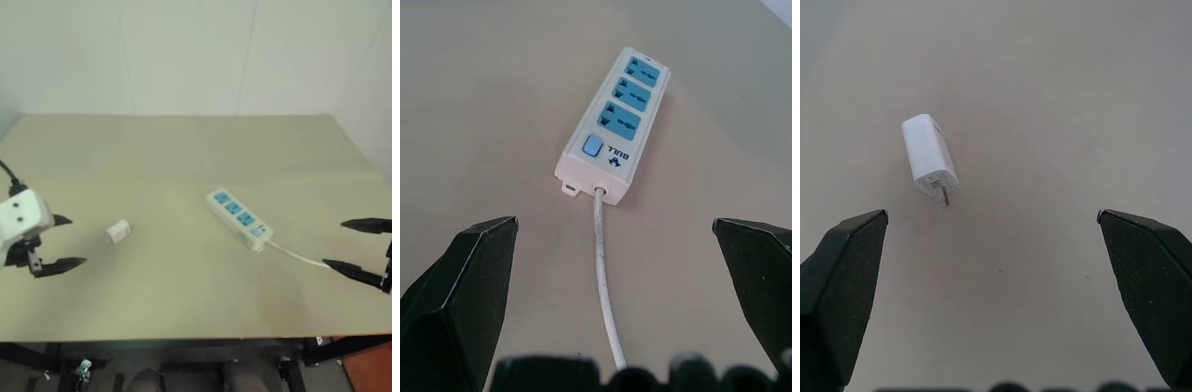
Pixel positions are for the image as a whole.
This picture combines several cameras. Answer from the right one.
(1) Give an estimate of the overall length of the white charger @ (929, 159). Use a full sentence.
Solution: Measured end to end, the white charger @ (929, 159) is approximately 5.4cm.
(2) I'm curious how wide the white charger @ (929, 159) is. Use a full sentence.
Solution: The real-world width of the white charger @ (929, 159) is close to 2.5cm.
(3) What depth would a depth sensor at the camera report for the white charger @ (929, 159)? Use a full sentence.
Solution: The white charger @ (929, 159) lies at roughly 18.1cm from the camera.
